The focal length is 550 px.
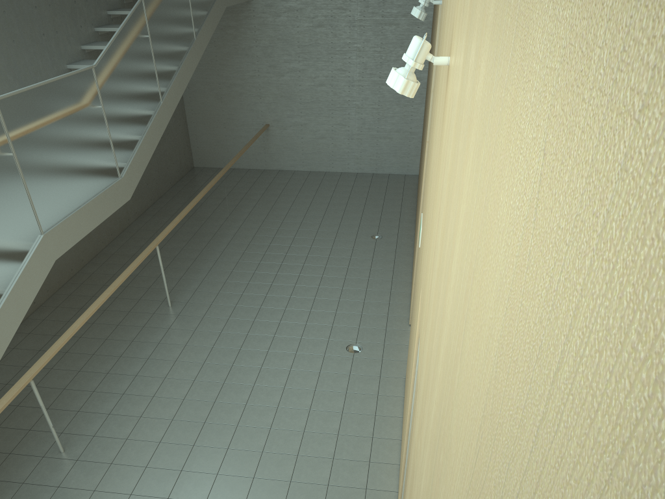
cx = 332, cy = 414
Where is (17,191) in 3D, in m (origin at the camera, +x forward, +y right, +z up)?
(4.32, -2.46, 1.75)

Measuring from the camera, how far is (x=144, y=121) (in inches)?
245

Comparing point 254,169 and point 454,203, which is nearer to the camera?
point 454,203

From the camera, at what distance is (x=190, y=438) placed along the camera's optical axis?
513 cm

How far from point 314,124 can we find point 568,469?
1196 centimetres

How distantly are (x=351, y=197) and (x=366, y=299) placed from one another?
385cm

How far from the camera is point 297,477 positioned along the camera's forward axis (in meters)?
4.74

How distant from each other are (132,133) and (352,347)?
3.33 metres

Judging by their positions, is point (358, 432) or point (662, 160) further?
point (358, 432)

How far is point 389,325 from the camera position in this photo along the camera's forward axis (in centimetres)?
664

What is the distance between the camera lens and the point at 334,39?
985 cm

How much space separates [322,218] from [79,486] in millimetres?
6401

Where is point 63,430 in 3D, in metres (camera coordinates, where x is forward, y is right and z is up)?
(5.22, -2.54, -0.15)

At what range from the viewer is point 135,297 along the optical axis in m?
7.22

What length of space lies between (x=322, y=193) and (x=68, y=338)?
677 centimetres

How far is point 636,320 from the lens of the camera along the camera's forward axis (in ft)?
0.70

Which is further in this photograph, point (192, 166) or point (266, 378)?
point (192, 166)

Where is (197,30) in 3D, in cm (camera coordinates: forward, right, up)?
(746, -182, 520)

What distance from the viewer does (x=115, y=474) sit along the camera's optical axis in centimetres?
478

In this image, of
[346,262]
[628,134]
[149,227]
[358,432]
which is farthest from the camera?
[149,227]

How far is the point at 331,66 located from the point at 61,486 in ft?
30.0

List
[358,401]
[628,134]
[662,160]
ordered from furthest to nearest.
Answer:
[358,401] → [628,134] → [662,160]

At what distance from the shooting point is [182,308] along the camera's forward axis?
275 inches
